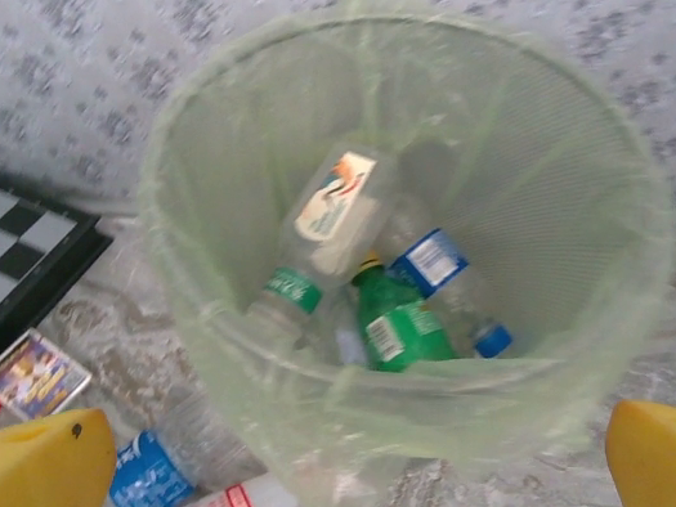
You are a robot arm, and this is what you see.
Question: How far does the spot at 17,360 sit from the spot at 328,345, in cm? No need to be exact. Use a full sentence.
Answer: The segment joining the spot at 328,345 and the spot at 17,360 has a length of 30 cm.

Question: Now determine: the spot at 555,94 or the spot at 211,326, which is farther from the camera? Use a full sentence.
Answer: Between the spot at 211,326 and the spot at 555,94, the one that lies farther from the camera is the spot at 555,94.

Question: What's the front-to-back distance from the spot at 32,456 to the spot at 17,360, relative to the camera, in cm? No need to be exact. Use a full sentence.
Answer: Along the viewing axis, the spot at 17,360 lies beyond the spot at 32,456 by 40 cm.

